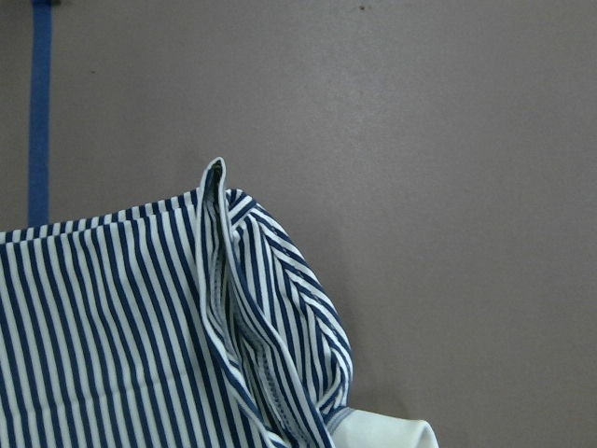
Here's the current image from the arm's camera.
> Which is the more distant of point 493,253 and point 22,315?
Point 493,253.
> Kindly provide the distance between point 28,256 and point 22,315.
Roughly 0.027 metres.
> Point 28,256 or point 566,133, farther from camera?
Point 566,133.
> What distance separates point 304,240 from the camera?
Roughly 0.225 metres.
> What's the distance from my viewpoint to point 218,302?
Roughly 0.202 metres.
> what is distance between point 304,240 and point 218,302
Roughly 0.055 metres.
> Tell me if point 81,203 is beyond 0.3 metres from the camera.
No.
